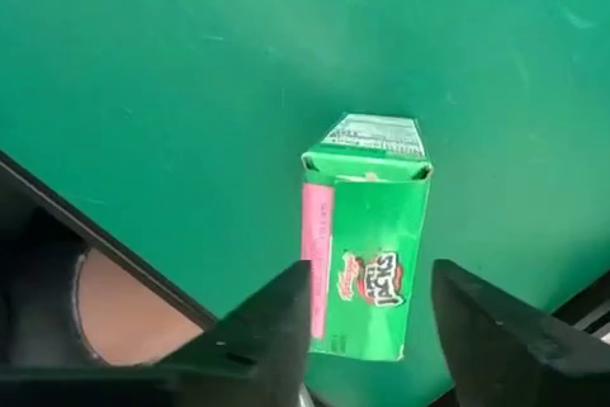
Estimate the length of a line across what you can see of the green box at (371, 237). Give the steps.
Actual size ~ 3.6 cm
Endpoints: (302, 233), (418, 241)
Size in pixels = sqrt((418 - 302)**2 + (241 - 233)**2) = 116 px
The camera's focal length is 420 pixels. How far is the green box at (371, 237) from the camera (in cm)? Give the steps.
Distance = focal length * actual size / size in pixels = 420 * 3.6 / 116 = 13.0 cm
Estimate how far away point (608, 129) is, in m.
0.22
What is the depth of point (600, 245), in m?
0.24
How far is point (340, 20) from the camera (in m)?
0.23
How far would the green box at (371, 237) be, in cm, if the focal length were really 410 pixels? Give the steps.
Distance = focal length * actual size / size in pixels = 410 * 3.6 / 116 = 12.7 cm
